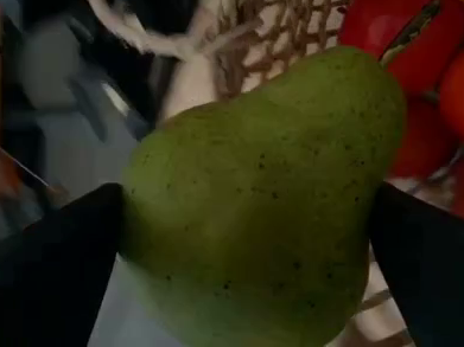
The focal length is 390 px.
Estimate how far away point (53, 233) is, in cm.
7.2
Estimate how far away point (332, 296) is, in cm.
9.2
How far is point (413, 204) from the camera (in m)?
0.090
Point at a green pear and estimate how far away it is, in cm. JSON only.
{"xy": [255, 174], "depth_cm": 8.7}
